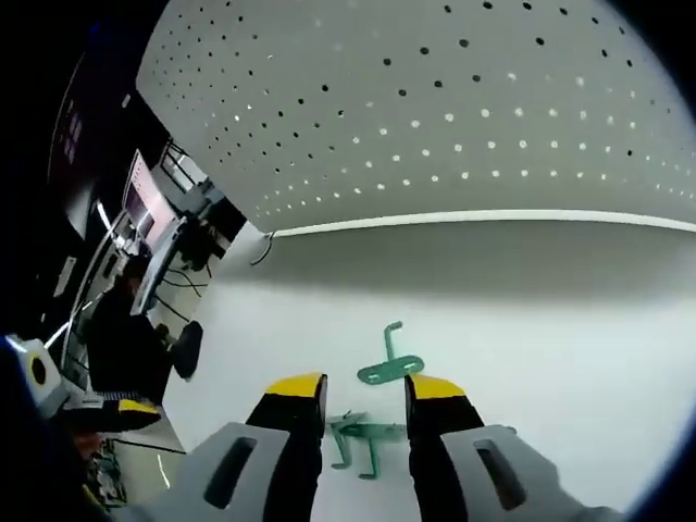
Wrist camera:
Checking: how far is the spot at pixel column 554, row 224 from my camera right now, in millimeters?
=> 147
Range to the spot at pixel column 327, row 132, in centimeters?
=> 16.6
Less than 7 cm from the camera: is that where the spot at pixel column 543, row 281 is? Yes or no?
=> no
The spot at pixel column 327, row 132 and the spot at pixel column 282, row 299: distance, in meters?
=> 0.185
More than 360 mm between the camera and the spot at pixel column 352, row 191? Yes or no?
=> no
